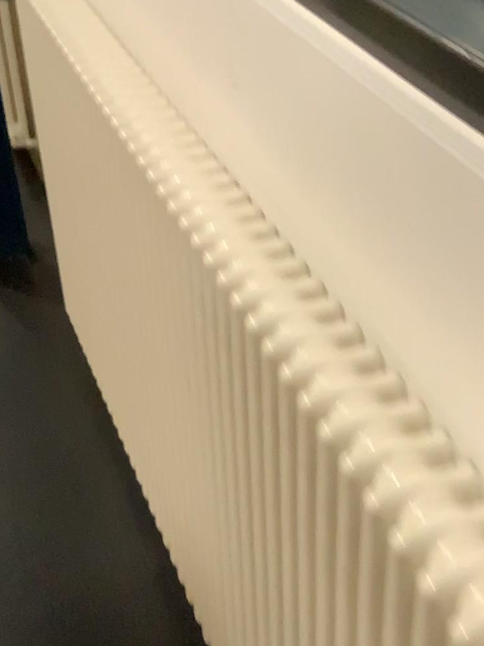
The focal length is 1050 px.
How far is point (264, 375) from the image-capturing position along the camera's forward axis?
0.97 meters

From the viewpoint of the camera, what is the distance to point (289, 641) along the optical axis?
43.8 inches

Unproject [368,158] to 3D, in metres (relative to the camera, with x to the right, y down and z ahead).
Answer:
(0.11, -0.14, 0.93)

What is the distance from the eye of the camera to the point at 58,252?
2248mm

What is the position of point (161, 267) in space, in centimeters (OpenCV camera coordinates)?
(-10, -7, 129)

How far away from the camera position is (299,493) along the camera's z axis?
3.09ft

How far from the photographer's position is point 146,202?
1281 millimetres

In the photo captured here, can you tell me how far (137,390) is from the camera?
1.64m

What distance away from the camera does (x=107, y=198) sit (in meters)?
1.64

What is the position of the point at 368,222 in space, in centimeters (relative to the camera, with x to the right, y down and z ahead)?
(12, -9, 96)

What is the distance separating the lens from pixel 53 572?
1906 millimetres

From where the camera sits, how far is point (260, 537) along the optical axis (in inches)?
44.5
